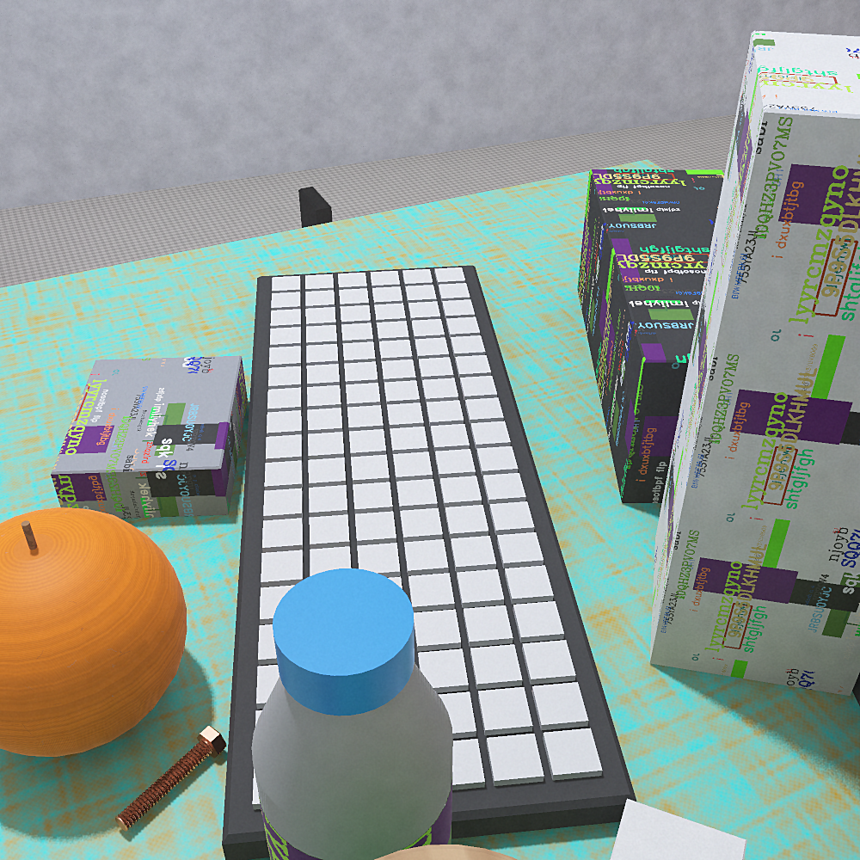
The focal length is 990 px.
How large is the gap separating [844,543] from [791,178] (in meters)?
0.127

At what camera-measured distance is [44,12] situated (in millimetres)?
2283

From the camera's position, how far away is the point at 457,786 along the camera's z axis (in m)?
0.313

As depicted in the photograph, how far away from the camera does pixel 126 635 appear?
308 millimetres

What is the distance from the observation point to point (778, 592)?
1.104 feet

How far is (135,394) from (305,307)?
0.409 ft

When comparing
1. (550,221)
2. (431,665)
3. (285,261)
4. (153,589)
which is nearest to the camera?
(153,589)

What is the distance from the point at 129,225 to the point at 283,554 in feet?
7.291

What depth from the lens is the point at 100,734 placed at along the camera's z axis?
31.5 centimetres

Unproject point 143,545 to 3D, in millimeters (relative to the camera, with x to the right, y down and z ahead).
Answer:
(-96, 39, 331)

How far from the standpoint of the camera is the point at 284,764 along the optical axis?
0.218 meters

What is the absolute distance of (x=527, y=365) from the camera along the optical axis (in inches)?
20.92

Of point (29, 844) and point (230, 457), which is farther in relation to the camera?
point (230, 457)

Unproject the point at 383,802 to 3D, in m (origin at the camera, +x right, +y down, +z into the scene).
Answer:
(-0.010, 0.082, 0.216)

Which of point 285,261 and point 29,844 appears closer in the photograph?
point 29,844

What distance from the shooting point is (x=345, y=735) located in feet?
0.689

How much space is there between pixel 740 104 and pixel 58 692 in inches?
10.80

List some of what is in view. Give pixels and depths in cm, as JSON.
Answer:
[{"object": "keyboard", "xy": [432, 512], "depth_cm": 41.4}, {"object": "bolt", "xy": [173, 777], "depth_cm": 32.6}]
